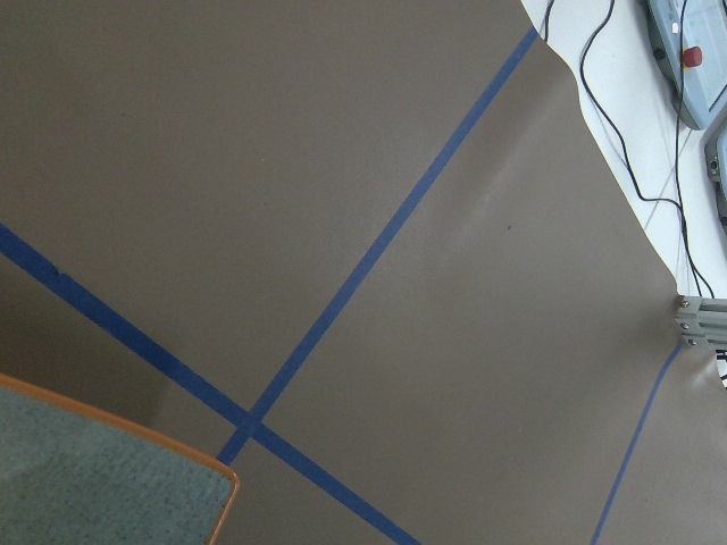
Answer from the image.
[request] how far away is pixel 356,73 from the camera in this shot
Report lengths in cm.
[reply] 34.9cm.
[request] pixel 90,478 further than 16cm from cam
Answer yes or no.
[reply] Yes.
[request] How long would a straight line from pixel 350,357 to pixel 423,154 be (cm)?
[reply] 15.5cm.
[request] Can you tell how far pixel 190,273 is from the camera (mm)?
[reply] 288mm.
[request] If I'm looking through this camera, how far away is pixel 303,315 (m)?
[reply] 0.331m.
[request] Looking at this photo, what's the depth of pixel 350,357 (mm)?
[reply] 351mm.
